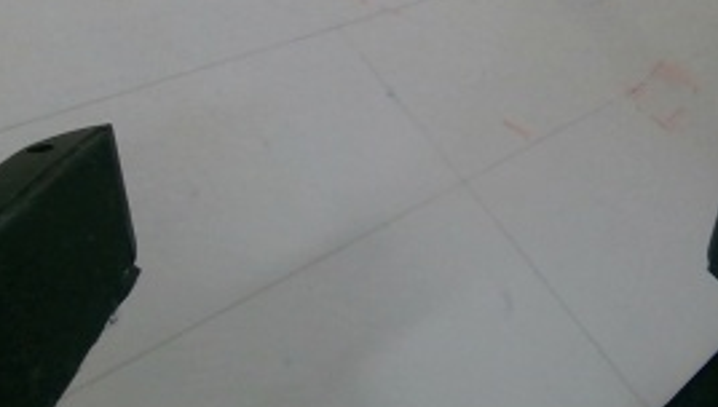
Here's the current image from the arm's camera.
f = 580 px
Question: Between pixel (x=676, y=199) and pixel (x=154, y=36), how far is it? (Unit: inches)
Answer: The distance is about 9.2 inches.

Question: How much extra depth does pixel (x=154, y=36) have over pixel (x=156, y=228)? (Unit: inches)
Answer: Around 1.7 inches, I think.

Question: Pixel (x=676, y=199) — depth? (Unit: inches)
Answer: Approximately 9.9 inches.

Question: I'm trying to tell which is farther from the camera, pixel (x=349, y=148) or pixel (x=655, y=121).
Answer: That would be pixel (x=655, y=121).

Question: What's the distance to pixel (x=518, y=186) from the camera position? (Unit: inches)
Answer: It's 9.3 inches away.

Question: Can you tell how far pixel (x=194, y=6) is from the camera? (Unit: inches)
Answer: It's 9.8 inches away.

